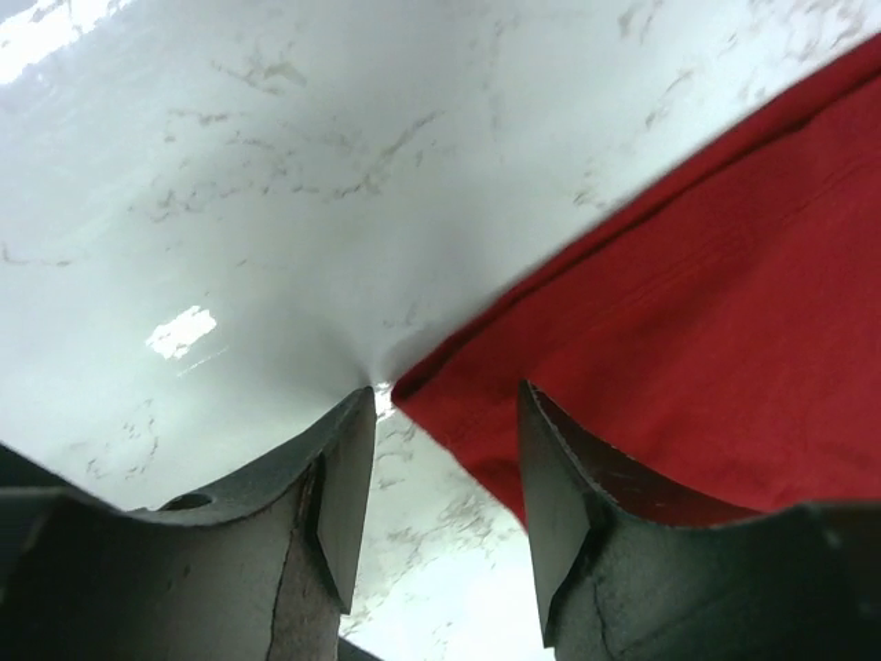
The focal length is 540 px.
Depth-wise, along the approach, the red cloth at (x=705, y=331) lies in front of the fingers by 2.8 centimetres.
Centering the tool tip on the red cloth at (x=705, y=331) calls for a sideways translation of 8.3 centimetres to the right.
